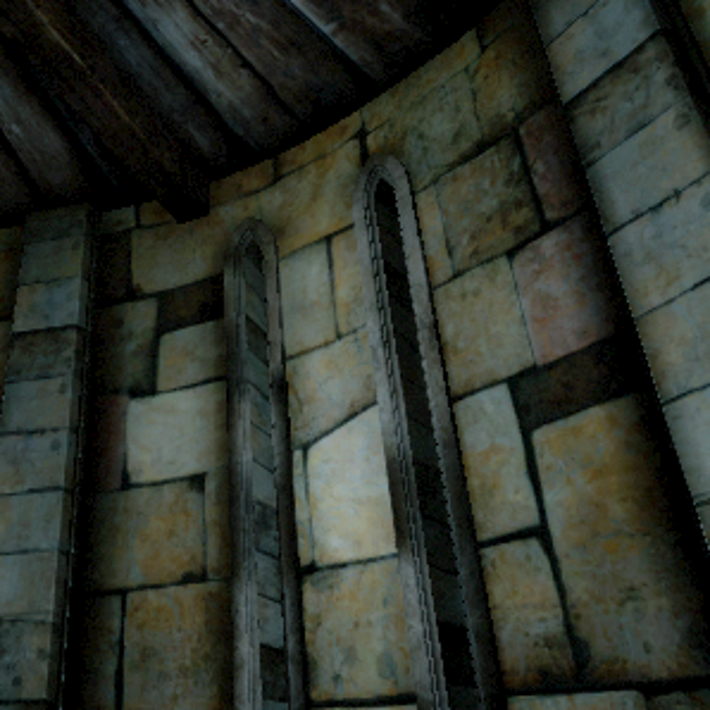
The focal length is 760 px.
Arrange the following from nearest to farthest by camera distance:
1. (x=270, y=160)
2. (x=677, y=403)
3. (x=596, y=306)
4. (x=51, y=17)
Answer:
(x=677, y=403), (x=596, y=306), (x=51, y=17), (x=270, y=160)

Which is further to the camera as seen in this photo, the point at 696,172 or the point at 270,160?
the point at 270,160

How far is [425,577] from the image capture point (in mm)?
3460

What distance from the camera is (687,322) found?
116 inches

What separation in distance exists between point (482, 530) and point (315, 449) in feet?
3.26

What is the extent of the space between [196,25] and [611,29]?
2.05m

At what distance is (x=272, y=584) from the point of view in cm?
400

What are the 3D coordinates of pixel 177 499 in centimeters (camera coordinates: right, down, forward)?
(-101, 81, 417)

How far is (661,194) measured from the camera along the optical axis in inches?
124

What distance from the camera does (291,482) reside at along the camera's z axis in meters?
3.96

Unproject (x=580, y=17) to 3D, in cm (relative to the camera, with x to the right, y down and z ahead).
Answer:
(96, -151, 368)

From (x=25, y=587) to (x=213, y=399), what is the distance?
148cm

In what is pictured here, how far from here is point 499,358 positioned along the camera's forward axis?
143 inches

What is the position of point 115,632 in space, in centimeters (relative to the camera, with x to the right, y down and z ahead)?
(-128, 148, 387)

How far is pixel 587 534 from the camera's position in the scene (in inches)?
123

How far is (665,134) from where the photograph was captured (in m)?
3.19

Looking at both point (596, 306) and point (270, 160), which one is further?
point (270, 160)

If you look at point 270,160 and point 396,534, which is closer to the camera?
point 396,534

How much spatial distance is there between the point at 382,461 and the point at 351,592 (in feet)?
2.08

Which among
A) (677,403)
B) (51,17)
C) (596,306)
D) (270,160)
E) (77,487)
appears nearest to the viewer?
(677,403)

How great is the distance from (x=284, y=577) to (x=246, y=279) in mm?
1894

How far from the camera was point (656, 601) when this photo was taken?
9.45 ft

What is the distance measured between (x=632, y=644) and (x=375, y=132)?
3.04 metres
